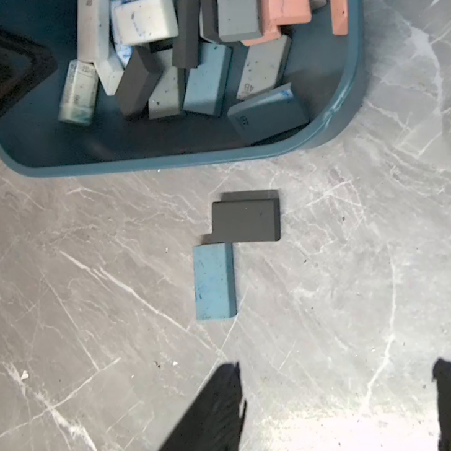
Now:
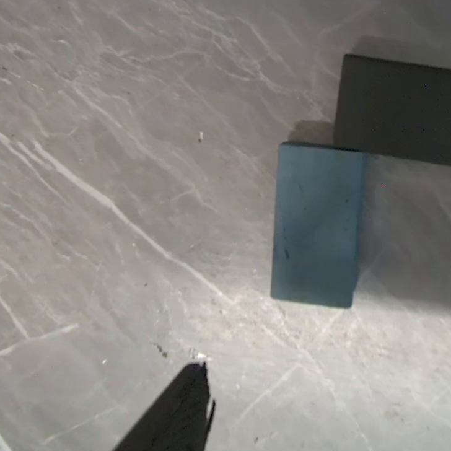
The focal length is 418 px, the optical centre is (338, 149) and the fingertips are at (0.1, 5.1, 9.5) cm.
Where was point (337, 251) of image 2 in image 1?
[221, 292]
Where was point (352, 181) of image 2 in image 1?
[222, 256]
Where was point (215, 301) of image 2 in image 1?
[179, 331]
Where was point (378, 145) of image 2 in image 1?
[231, 239]
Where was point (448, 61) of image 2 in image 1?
[256, 195]
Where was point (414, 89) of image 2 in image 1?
[240, 211]
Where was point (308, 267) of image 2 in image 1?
[209, 302]
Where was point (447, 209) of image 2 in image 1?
[269, 263]
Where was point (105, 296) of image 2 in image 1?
[131, 339]
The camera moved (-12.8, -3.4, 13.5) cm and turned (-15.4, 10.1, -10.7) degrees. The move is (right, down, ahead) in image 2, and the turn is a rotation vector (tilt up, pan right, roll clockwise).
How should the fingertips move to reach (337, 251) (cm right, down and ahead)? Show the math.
In image 1: (221, 292)
Lens distortion: small
With the camera's turn undone = (221, 292) rotated by (15.4, -10.1, 10.7) degrees = (129, 149)
Shift in x = 129 − 337 = -208 px
Pixels from centre = 129 − 338 = -209 px
Depth = (focal length × move right − pixels from centre × move ahead) ÷ shift = (418 × (-12.8) − (-209) × 13.5) ÷ (-208) = (-5350.4 − (-2821.5)) ÷ (-208) = -2528.9 ÷ (-208) = 12.2 cm
Right of the camera ≈ 0.0 cm
Down from the camera ≈ 2.8 cm
Offset = (right, down, depth) − fingertips = (0.0, 2.8, 12.2) − (0.1, 5.1, 9.5) = (-0.1, -2.3, 2.7) cm
Between the fingers? no
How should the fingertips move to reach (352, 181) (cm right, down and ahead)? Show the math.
In image 1: (222, 256)
Lens distortion: small
With the camera's turn undone = (222, 256) rotated by (15.4, -10.1, 10.7) degrees = (133, 114)
Shift in x = 133 − 352 = -219 px
Pixels from centre = 133 − 338 = -205 px
Depth = (focal length × move right − pixels from centre × move ahead) ÷ shift = (418 × (-12.8) − (-205) × 13.5) ÷ (-219) = (-5350.4 − (-2767.5)) ÷ (-219) = -2582.9 ÷ (-219) = 11.8 cm
Right of the camera = (x − centre x) × depth ÷ focal length = (352 − 338) × 11.8 ÷ 418 = 0.4 cm
Down from the camera = (y − centre y) × depth ÷ focal length = (181 − 149) × 11.8 ÷ 418 = 0.9 cm
Offset = (right, down, depth) − fingertips = (0.4, 0.9, 11.8) − (0.1, 5.1, 9.5) = (0.3, -4.2, 2.3) cm
Between the fingers? no
